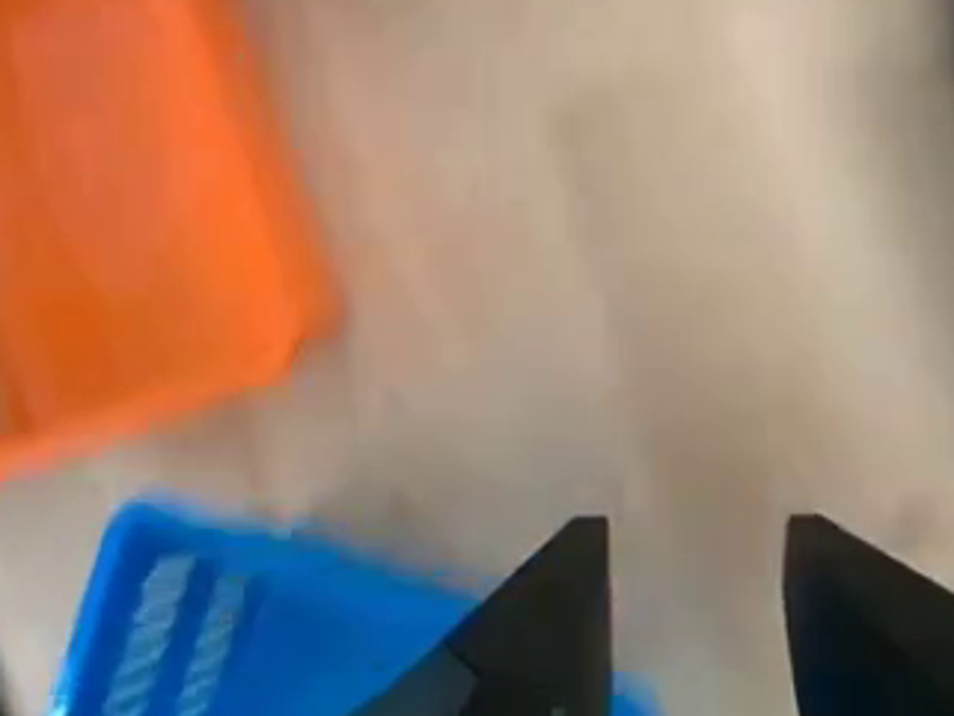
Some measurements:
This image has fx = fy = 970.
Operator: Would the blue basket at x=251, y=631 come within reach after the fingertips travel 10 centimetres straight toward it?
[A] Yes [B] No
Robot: [B] No
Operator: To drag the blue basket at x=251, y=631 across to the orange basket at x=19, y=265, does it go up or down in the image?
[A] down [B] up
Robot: [B] up
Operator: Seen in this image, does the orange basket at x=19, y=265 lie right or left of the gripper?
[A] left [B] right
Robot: [A] left
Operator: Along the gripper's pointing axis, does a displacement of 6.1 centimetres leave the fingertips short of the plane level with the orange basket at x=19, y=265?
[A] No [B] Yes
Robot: [B] Yes
